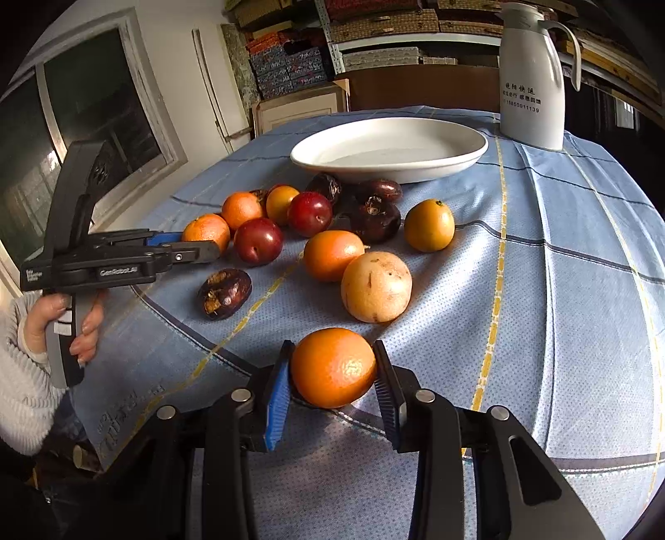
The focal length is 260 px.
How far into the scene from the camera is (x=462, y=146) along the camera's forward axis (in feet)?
0.928

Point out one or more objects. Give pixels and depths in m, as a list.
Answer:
- yellow fruit (376,286): 0.132 m
- plums (258,241): 0.192 m
- tangerine (332,367): 0.098 m

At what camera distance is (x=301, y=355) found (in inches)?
4.03

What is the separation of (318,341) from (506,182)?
0.905 feet

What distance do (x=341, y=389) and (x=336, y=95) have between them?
1387 millimetres

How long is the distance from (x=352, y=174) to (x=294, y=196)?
5.9 centimetres

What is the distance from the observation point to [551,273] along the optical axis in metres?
0.137

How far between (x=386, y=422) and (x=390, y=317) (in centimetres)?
6.7

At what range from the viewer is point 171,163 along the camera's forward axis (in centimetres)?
109.9

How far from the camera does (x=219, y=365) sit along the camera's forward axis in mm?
146

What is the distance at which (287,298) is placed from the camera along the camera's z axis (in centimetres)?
17.8

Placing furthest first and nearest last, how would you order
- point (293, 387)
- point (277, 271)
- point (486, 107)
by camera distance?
1. point (486, 107)
2. point (277, 271)
3. point (293, 387)

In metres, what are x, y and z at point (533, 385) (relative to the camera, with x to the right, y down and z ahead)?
(0.103, 0.053, 0.094)

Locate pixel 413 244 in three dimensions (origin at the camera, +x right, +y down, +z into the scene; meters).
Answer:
(0.057, -0.028, 0.178)

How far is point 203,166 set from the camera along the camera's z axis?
1223mm

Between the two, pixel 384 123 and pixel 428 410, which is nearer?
pixel 428 410

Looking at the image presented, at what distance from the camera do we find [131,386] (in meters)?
0.139

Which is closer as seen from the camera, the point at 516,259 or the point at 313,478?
the point at 313,478
